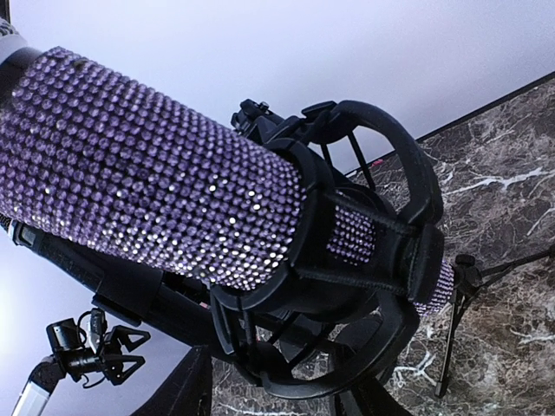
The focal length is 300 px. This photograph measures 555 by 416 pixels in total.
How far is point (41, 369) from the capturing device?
42.0cm

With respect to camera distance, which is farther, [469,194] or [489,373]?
[469,194]

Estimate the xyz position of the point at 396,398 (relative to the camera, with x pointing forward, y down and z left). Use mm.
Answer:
(276, 221, -148)

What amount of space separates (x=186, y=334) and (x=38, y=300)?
2.491ft

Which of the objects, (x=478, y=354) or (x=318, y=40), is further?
(x=318, y=40)

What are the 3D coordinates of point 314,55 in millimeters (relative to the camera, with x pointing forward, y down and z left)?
(437, -251, -73)

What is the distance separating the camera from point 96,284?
0.18 meters

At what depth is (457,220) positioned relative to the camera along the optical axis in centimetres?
33.7

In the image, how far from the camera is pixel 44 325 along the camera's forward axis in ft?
2.07

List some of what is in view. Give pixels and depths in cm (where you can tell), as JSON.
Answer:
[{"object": "microphone", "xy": [147, 173], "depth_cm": 5.9}, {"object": "mount ring", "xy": [408, 251]}]

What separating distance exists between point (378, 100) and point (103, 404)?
1.04 m

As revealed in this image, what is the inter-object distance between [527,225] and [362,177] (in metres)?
0.35

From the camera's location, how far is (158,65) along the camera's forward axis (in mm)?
541

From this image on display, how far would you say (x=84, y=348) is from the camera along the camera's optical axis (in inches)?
19.50

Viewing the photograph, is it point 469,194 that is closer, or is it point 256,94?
point 469,194

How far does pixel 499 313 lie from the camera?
0.757ft

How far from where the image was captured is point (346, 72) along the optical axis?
1.457ft

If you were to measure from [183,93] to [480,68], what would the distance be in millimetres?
571
